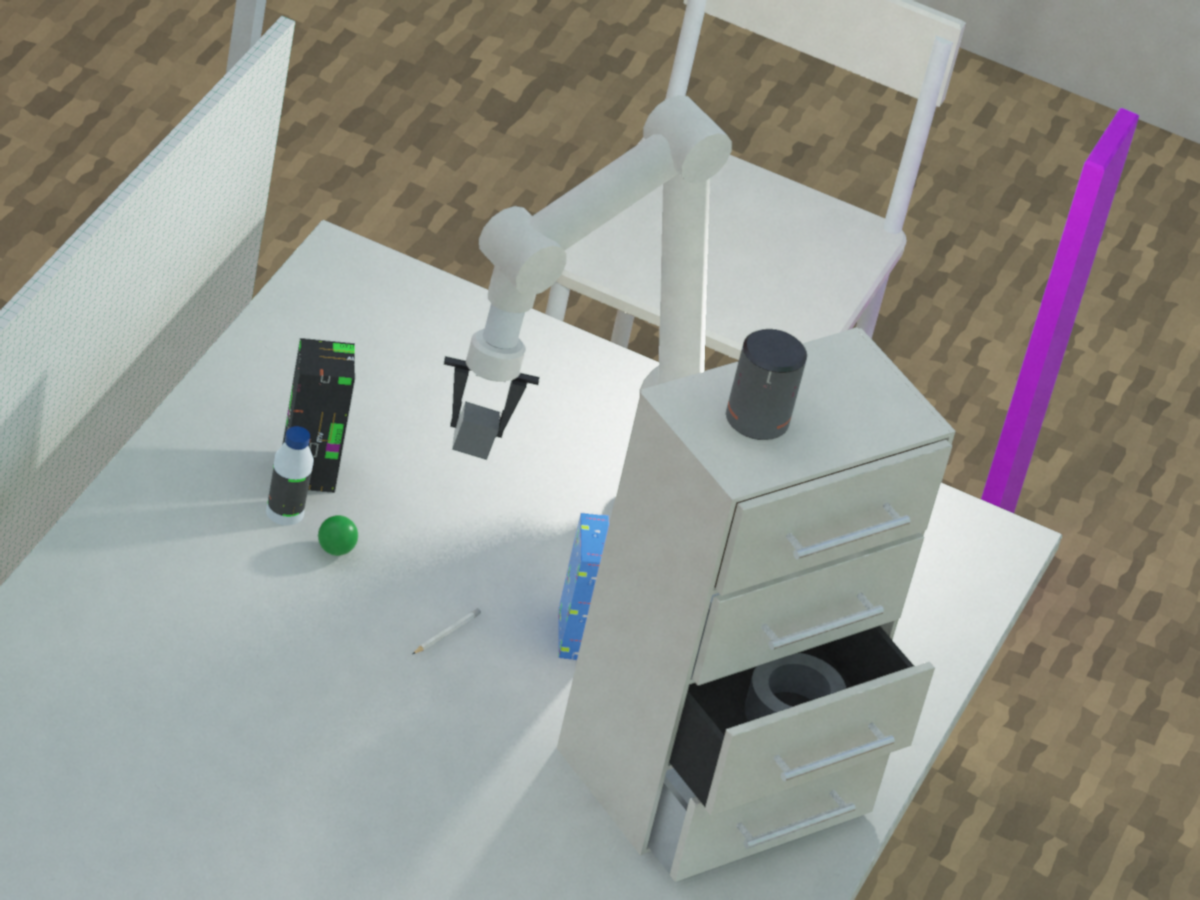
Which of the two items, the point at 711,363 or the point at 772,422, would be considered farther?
the point at 711,363

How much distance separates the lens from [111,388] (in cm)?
584.3

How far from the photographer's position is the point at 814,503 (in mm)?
4997

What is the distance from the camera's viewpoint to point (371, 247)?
19.935ft

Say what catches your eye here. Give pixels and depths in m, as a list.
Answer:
- ball [338, 535]: 5.569 m
- box [322, 404]: 5.588 m

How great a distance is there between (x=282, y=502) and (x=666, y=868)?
0.723m

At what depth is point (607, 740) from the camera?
17.397 feet

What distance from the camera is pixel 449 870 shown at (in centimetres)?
523.3

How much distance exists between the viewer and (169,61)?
294.90 inches

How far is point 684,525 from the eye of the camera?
5026 millimetres

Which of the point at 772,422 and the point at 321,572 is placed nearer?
the point at 772,422

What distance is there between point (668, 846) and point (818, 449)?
1.837ft

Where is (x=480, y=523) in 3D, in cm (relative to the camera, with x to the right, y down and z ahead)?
(-15.4, 9.5, 569.5)

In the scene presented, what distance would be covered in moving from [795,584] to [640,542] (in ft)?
0.614

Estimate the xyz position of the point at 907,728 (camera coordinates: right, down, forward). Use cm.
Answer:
(36.6, 33.2, 527.3)

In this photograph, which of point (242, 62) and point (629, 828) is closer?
point (629, 828)

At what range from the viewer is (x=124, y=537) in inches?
219.00

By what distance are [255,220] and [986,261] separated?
5.737ft
